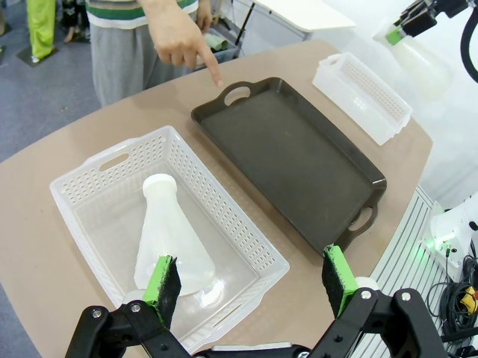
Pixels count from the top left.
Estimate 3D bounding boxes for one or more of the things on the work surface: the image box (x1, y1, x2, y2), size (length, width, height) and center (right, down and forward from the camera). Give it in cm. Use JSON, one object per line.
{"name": "dark brown tray", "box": [192, 78, 386, 253], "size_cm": [42.1, 26.5, 2.1], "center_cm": [12.6, -5.6, 55.4]}

